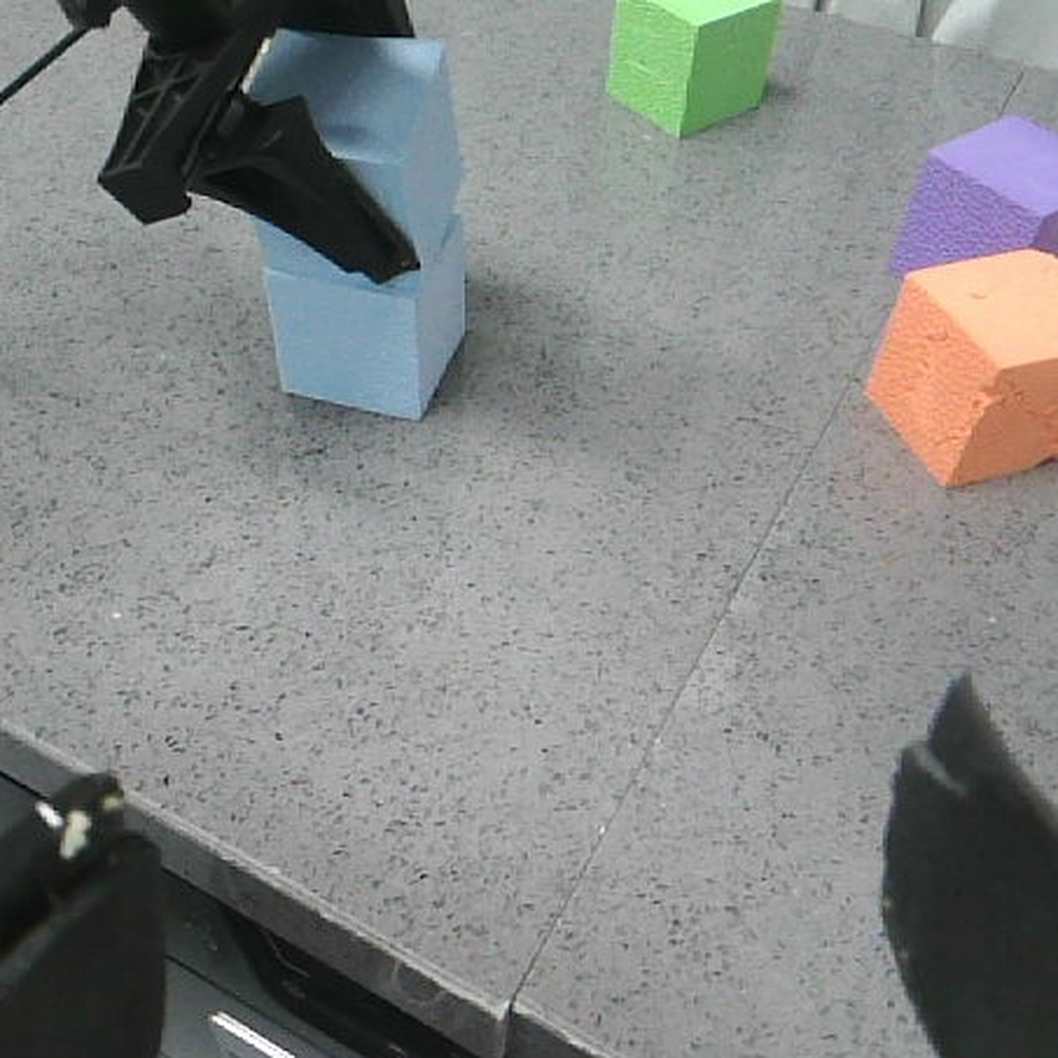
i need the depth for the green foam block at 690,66 58.3cm
